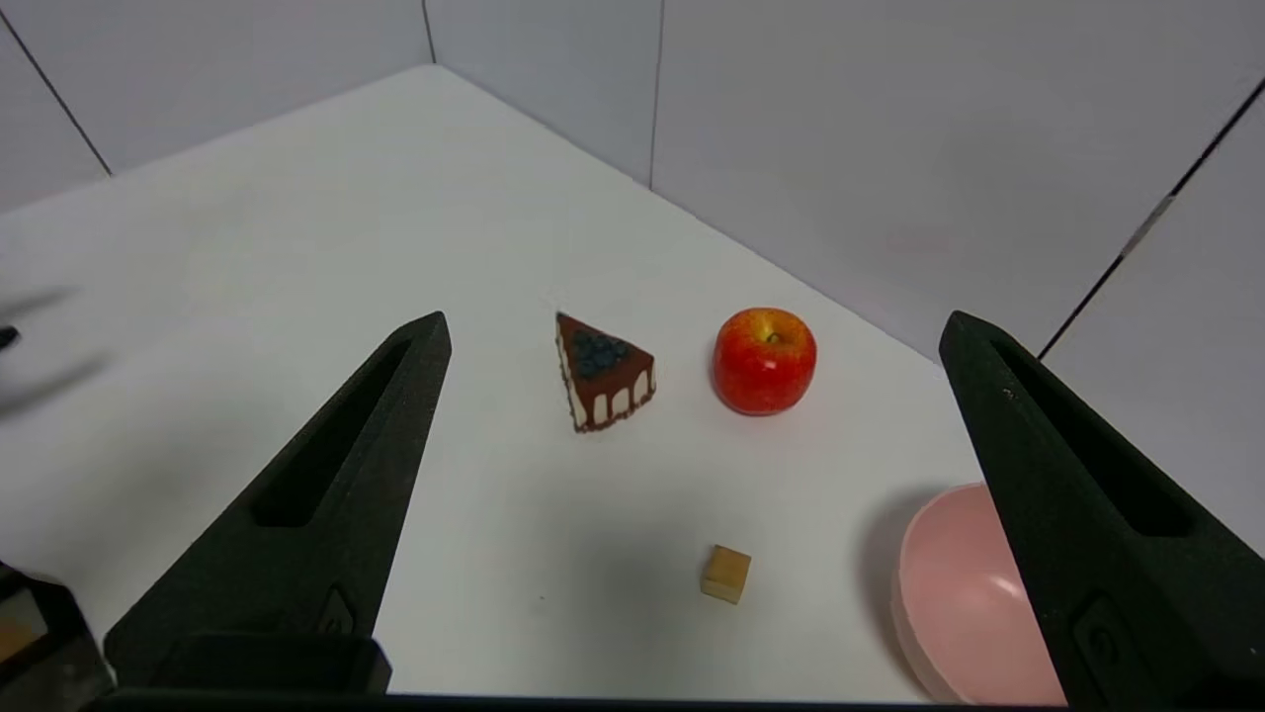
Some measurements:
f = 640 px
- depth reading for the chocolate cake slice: 46.7 centimeters
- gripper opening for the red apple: 7.4 centimeters
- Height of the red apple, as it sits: 7.1 centimeters
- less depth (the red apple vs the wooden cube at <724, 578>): the wooden cube
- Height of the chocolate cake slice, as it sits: 4.9 centimeters
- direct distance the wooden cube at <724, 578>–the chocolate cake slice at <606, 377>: 16.1 centimeters
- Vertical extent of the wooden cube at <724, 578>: 2.5 centimeters
